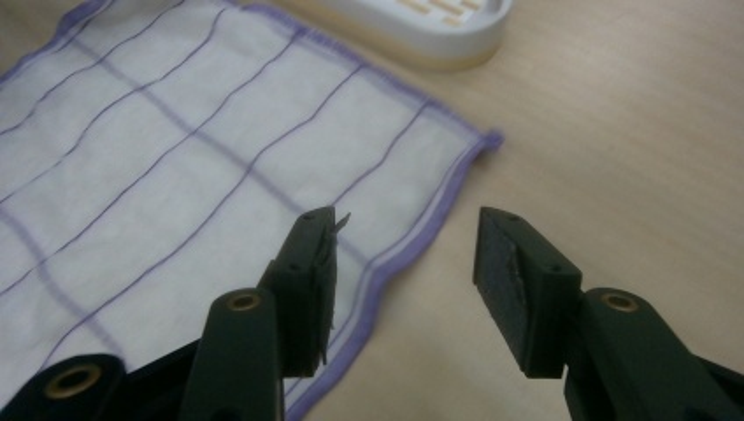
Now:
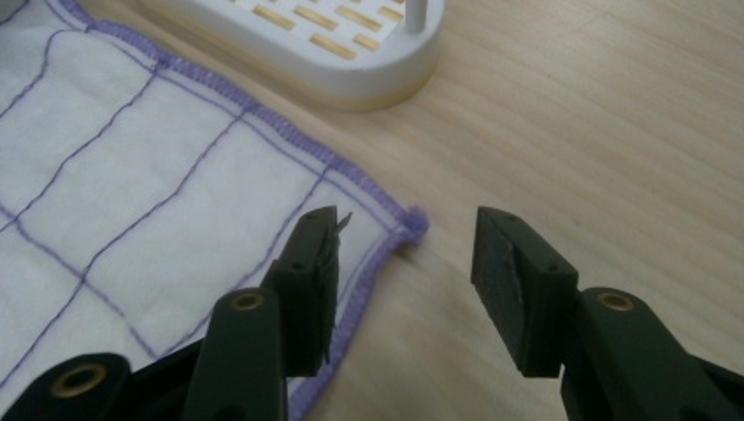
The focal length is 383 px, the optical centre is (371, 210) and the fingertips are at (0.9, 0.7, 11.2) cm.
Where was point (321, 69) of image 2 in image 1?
[427, 31]
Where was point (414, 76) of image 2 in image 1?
[489, 45]
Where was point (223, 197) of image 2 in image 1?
[348, 121]
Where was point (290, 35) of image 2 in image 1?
[397, 6]
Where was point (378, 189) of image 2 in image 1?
[463, 120]
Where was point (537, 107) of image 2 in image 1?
[579, 73]
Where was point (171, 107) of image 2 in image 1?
[305, 63]
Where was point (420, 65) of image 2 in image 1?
[494, 37]
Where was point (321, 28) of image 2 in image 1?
[418, 11]
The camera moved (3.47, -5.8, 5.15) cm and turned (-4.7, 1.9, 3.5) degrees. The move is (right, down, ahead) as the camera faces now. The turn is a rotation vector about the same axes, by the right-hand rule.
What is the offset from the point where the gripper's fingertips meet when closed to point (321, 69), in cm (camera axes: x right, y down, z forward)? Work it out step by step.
Same point in image 1: (427, 31)
Lens distortion: small
Without the rotation = (427, 31) rotated by (4.7, -1.9, -3.5) degrees = (404, -11)
Disparity in x = 404 - 321 = 83 px
Pixels from centre = 404 - 371 = 33 px
Depth = (focal length * move right - pixels from centre * move ahead) / disparity = (383 * 3.47 - 33 * 5.15) / 83 = (1329.01 - 169.95) / 83 = 1159.06 / 83 = 14.0 cm
Right of the camera = (x - centre x) * depth / focal length = (321 - 371) * 14.0 / 383 = -1.8 cm
Down from the camera = (y - centre y) * depth / focal length = (69 - 210) * 14.0 / 383 = -5.2 cm
Offset = (right, down, depth) - fingertips = (-1.8, -5.2, 14.0) - (0.9, 0.7, 11.2) = (-2.7, -5.9, 2.8) cm
Would the fingertips close on that exact spot? no
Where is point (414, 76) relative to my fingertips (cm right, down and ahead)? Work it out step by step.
Same point in image 1: (489, 45)
Lens distortion: small
Without the rotation = (489, 45) rotated by (4.7, -1.9, -3.5) degrees = (468, 1)
Disparity in y = 1 - 76 = -75 px
Pixels from centre = 1 - 210 = -209 px
Depth = (focal length * move down - pixels from centre * move ahead) / disparity = (383 * (-5.8) - (-209) * 5.15) / (-75) = (-2221.4 - (-1076.35)) / (-75) = -1145.05 / (-75) = 15.3 cm
Right of the camera = (x - centre x) * depth / focal length = (414 - 371) * 15.3 / 383 = 1.7 cm
Down from the camera = (y - centre y) * depth / focal length = (76 - 210) * 15.3 / 383 = -5.4 cm
Offset = (right, down, depth) - fingertips = (1.7, -5.4, 15.3) - (0.9, 0.7, 11.2) = (0.8, -6.1, 4.1) cm
Would the fingertips close on that exact spot? no
